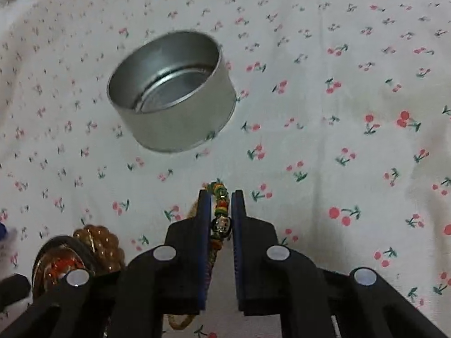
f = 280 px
How wide must the gripper open to fit around the steel bowl at 175,73, in m? Leave out the unit. -> 0.086
How far from the camera would you say the steel bowl at 175,73 is, in m? Leave out the unit. -> 0.259
